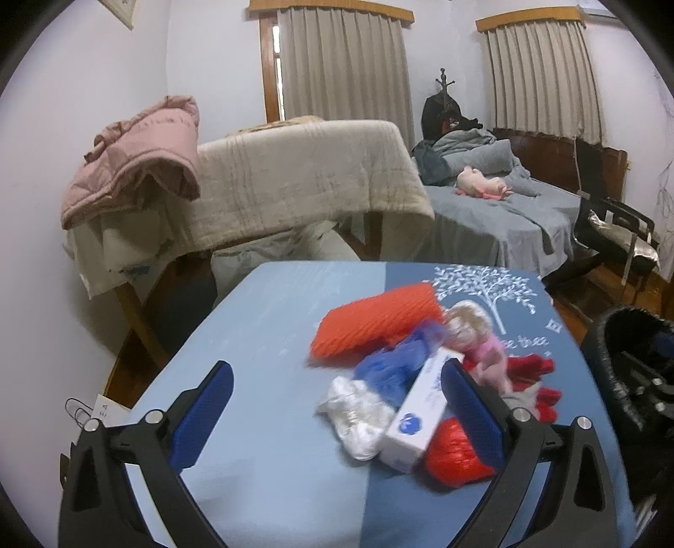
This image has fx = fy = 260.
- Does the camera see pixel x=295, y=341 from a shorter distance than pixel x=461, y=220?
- yep
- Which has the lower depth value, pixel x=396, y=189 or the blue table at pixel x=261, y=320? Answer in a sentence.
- The blue table at pixel x=261, y=320 is nearer the lens.
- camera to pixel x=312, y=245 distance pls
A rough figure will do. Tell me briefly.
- 1.88 m.
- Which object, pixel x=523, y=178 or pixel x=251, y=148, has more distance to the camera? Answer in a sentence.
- Pixel x=523, y=178 is further away.
